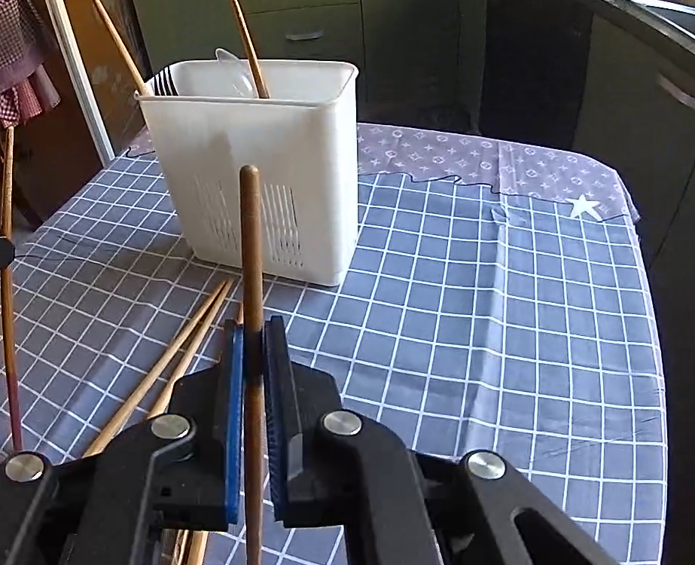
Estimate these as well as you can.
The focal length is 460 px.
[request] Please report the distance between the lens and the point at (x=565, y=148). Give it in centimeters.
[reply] 111.5cm
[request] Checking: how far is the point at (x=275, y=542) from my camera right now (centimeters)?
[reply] 23.1cm
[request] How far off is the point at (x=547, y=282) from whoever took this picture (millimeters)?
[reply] 359mm
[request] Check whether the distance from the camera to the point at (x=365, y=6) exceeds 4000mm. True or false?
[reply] false
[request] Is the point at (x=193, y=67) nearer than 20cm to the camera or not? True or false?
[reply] false
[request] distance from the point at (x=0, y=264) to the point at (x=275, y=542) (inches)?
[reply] 8.4in
